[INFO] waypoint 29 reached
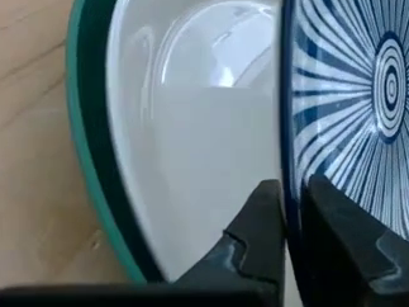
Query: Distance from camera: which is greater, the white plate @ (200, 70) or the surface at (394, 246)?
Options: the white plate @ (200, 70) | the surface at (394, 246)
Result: the white plate @ (200, 70)
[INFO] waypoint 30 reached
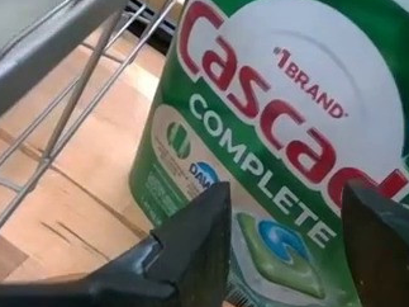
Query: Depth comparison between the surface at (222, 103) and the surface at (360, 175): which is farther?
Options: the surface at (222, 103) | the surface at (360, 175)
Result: the surface at (222, 103)
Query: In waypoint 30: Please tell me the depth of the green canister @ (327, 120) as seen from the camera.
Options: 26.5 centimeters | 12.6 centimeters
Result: 12.6 centimeters
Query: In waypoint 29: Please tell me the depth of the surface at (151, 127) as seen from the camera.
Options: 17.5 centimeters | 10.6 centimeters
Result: 17.5 centimeters
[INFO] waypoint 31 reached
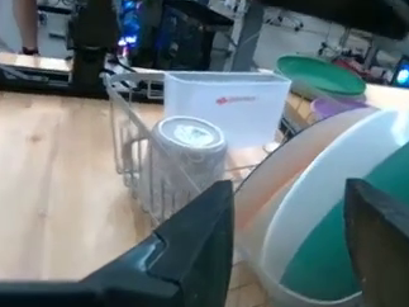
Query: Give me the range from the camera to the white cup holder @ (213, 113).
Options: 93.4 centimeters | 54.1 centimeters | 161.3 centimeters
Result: 54.1 centimeters
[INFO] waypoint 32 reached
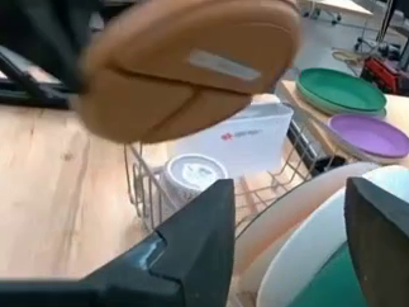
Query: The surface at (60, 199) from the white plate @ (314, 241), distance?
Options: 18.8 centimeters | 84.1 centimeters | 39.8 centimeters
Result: 39.8 centimeters
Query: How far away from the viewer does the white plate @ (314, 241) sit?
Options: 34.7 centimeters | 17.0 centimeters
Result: 34.7 centimeters
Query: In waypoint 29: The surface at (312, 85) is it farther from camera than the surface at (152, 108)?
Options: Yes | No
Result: No
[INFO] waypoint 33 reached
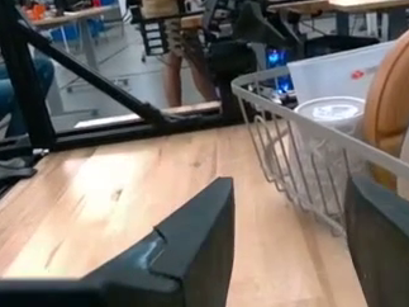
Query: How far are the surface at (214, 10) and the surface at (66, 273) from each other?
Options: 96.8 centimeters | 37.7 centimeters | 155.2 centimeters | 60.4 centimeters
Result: 37.7 centimeters
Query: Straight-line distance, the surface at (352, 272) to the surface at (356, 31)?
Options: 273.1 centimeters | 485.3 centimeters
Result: 273.1 centimeters
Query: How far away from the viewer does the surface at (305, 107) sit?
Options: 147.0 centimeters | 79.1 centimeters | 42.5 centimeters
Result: 42.5 centimeters
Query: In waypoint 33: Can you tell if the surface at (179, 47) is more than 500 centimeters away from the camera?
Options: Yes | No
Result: No
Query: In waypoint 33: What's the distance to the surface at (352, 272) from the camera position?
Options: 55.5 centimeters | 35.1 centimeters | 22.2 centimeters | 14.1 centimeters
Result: 35.1 centimeters
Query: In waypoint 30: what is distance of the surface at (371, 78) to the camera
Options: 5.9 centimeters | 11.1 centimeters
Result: 11.1 centimeters
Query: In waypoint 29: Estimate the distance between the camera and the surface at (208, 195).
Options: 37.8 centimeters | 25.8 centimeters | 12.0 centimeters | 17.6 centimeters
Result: 17.6 centimeters
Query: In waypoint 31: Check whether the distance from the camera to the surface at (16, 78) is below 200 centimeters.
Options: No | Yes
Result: Yes
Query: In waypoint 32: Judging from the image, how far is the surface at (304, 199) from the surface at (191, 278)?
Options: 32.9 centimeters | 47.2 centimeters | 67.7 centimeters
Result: 32.9 centimeters
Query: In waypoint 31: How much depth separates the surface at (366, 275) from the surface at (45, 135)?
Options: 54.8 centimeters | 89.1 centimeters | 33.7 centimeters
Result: 54.8 centimeters
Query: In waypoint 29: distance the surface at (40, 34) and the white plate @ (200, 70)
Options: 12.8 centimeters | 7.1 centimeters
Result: 7.1 centimeters
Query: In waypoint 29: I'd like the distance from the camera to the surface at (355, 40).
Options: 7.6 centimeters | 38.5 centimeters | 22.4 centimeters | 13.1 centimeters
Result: 13.1 centimeters
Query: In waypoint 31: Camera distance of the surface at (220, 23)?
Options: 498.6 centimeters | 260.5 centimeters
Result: 260.5 centimeters
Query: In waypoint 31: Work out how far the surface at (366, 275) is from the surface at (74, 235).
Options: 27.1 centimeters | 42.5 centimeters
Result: 42.5 centimeters
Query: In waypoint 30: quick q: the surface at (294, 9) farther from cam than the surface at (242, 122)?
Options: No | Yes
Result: No
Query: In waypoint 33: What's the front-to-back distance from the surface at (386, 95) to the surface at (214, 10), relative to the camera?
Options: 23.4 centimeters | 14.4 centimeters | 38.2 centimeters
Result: 23.4 centimeters
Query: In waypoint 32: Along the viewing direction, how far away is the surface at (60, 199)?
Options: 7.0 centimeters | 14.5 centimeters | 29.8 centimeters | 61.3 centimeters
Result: 61.3 centimeters
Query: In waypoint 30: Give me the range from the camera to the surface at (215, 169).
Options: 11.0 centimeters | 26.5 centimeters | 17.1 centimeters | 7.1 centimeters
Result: 17.1 centimeters
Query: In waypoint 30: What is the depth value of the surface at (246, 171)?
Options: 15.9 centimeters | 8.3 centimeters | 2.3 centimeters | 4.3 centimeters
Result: 15.9 centimeters
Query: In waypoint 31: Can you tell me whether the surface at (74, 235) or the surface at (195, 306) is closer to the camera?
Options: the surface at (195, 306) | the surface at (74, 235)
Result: the surface at (195, 306)
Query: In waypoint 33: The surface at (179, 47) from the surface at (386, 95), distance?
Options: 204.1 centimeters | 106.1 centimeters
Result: 204.1 centimeters
